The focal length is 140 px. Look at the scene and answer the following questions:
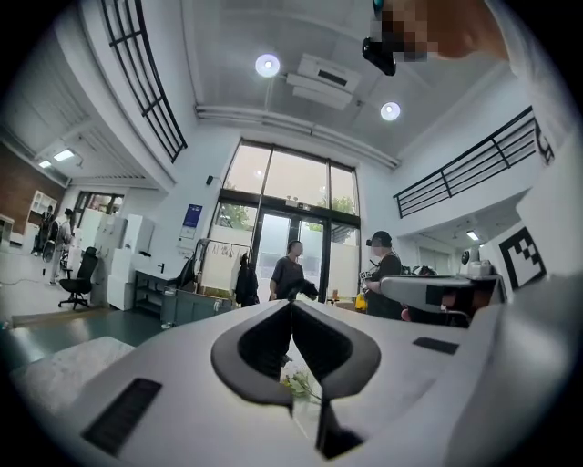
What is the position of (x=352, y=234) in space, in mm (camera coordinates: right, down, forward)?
(1667, 71, 3421)

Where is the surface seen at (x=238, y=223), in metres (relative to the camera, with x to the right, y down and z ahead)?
(-1.104, -0.198, 2.873)

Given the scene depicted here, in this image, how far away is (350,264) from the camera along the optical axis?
3182 millimetres

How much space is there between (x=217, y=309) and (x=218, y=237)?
58.85 inches

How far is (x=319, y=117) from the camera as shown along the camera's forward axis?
348.6cm

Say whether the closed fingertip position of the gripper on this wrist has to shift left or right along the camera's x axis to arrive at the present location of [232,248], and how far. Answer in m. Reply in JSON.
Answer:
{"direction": "left", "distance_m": 1.101}

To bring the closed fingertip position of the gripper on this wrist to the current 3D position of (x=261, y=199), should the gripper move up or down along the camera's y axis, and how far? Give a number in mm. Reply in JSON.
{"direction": "up", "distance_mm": 796}

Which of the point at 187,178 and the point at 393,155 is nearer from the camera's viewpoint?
the point at 187,178

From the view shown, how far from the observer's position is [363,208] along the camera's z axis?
11.129 feet

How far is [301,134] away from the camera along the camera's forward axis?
3.32 metres

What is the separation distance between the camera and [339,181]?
12.333ft

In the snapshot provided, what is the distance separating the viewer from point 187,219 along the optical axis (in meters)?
2.32

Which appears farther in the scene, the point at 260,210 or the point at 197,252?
the point at 260,210

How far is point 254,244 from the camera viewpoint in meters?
2.81

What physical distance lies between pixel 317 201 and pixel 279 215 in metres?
1.07

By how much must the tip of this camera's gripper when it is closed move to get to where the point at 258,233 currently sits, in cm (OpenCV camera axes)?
(-66.9, -3.5, 277.8)

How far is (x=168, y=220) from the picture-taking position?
2.23 m

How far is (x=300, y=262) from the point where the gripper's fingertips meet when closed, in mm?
2897

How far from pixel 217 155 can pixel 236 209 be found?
140.0 cm

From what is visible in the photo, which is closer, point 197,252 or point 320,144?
point 197,252

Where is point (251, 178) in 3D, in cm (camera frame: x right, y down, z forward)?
(-91.1, -131.3, 317.1)

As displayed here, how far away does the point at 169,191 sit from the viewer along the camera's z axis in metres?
2.33

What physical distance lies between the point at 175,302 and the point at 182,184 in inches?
91.28

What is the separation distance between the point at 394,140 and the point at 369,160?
137.1cm

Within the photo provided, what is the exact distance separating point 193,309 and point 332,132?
15.702 ft
